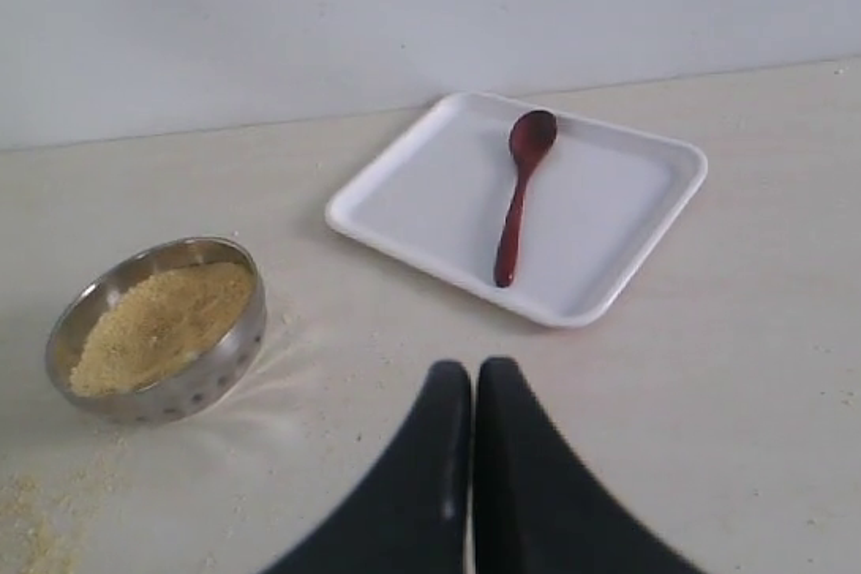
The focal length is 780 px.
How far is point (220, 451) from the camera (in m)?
0.491
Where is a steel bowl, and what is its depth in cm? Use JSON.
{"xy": [198, 386], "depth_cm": 47.1}
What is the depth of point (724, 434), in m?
0.425
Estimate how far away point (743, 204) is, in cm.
54.8
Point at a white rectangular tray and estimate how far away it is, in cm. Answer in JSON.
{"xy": [612, 185], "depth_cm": 59.1}
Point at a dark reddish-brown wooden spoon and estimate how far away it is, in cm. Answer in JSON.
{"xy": [534, 133], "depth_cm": 64.5}
